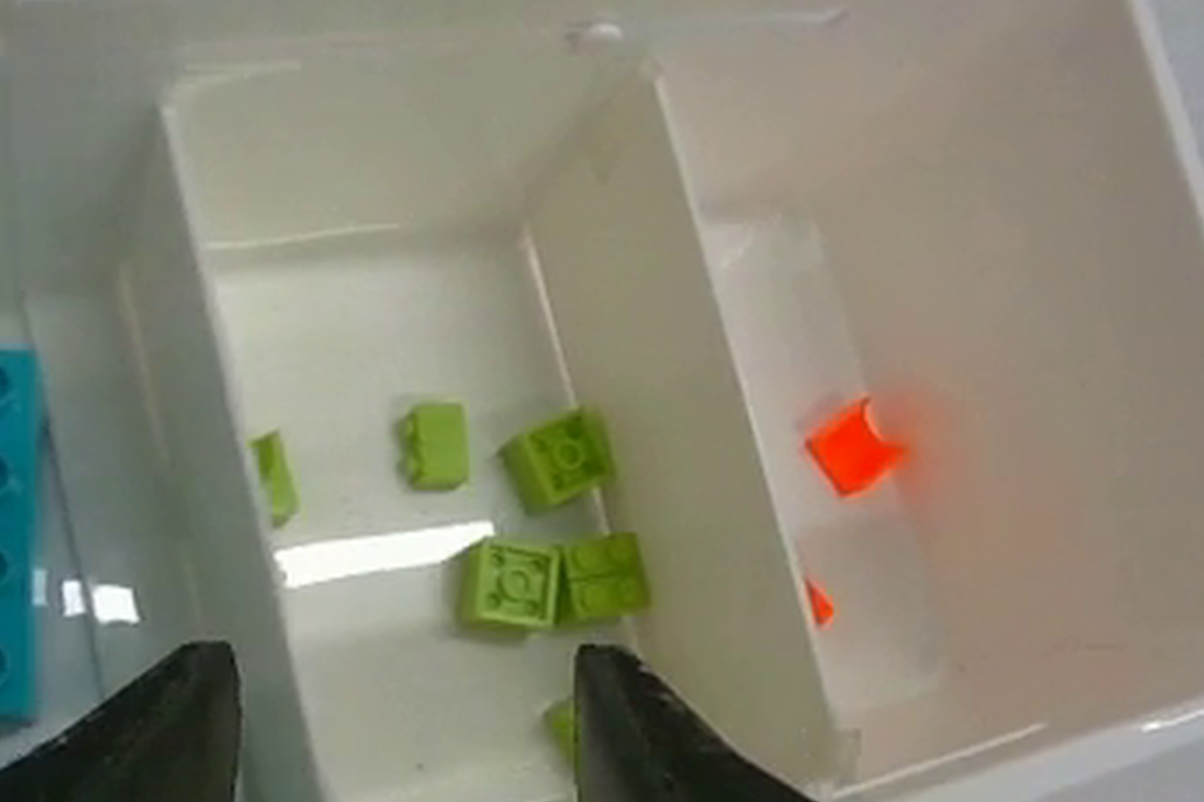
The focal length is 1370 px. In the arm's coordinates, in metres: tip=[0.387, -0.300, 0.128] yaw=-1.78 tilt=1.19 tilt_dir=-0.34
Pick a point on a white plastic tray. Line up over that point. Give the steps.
White plastic tray: at (449, 138)
Where the gripper would land: (322, 731)
Gap right in the image ≈ 0.024 m
Gap up in the image ≈ 0.110 m
Image right, in the arm's axes = (cos(yaw), sin(yaw)) = (cos(-1.78), sin(-1.78)) = (-0.208, -0.978)
Image up, in the arm's axes = (-sin(yaw), cos(yaw)) = (0.978, -0.208)
Move = gap right × image right + gap up × image up = 0.024 × (-0.208, -0.978) + 0.110 × (0.978, -0.208) = (0.103, -0.046) m
Goal = tip + move = (0.387, -0.300) + (0.103, -0.046) = (0.490, -0.346) m
Length of the move = √(0.103² + (-0.046)²) = 0.113 m
Lined up before moving (within 0.02 m)? 0.113 ≥ 0.02, so no
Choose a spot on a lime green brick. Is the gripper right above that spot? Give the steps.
Lime green brick: at (558, 460)
Where the gripper would land: (322, 731)
Gap right in the image ≈ 0.056 m
Gap up in the image ≈ 0.062 m
Image right, in the arm's axes = (cos(yaw), sin(yaw)) = (cos(-1.78), sin(-1.78)) = (-0.208, -0.978)
Image up, in the arm's axes = (-sin(yaw), cos(yaw)) = (0.978, -0.208)
Move = gap right × image right + gap up × image up = 0.056 × (-0.208, -0.978) + 0.062 × (0.978, -0.208) = (0.049, -0.068) m
Goal = tip + move = (0.387, -0.300) + (0.049, -0.068) = (0.436, -0.368) m
Length of the move = √(0.049² + (-0.068)²) = 0.084 m
Lined up (within 0.02 m)? 0.084 ≥ 0.02, so no
